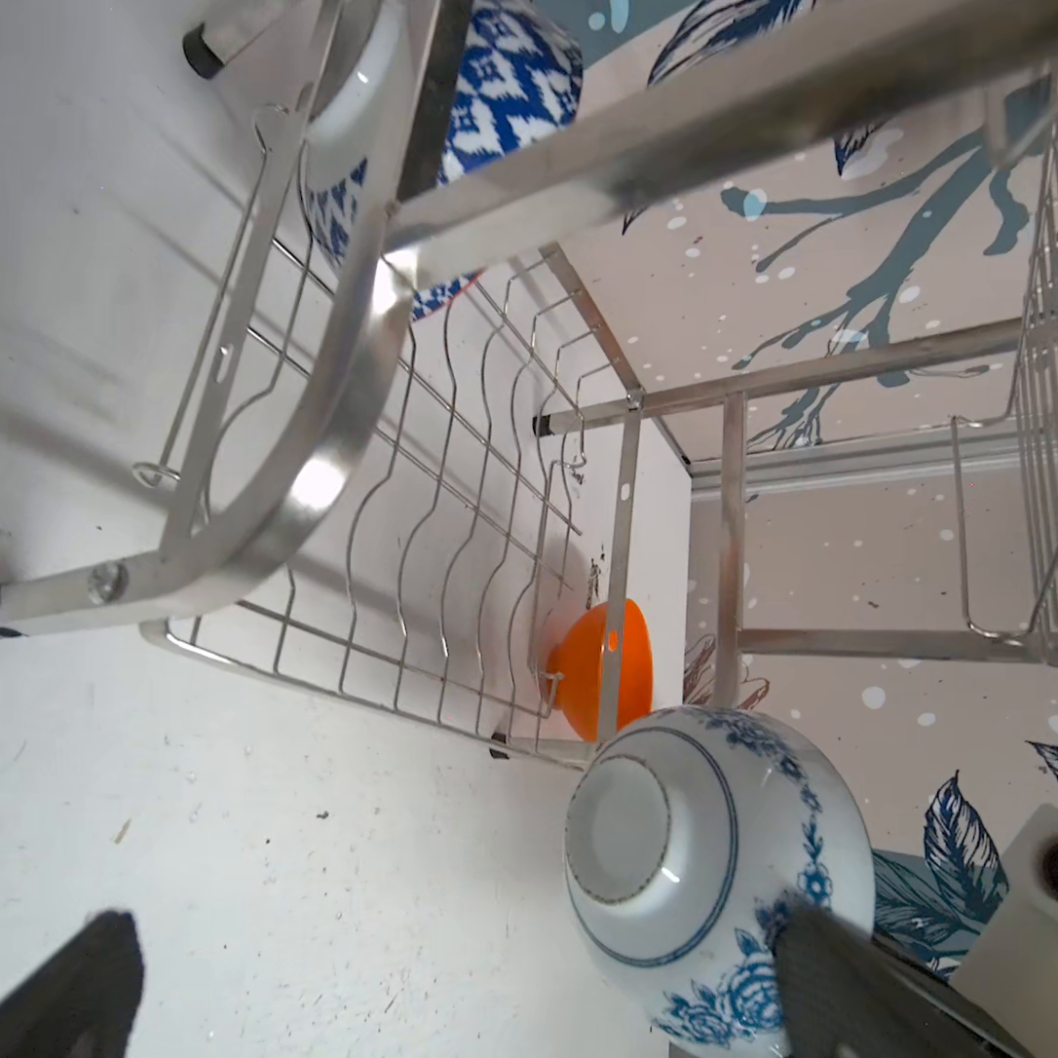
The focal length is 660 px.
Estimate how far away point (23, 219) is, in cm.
21.5
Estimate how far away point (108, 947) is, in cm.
8.6
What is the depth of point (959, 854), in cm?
66.7
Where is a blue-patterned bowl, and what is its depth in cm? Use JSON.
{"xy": [716, 830], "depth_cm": 21.0}
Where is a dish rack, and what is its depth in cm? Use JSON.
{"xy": [443, 420], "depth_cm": 40.3}
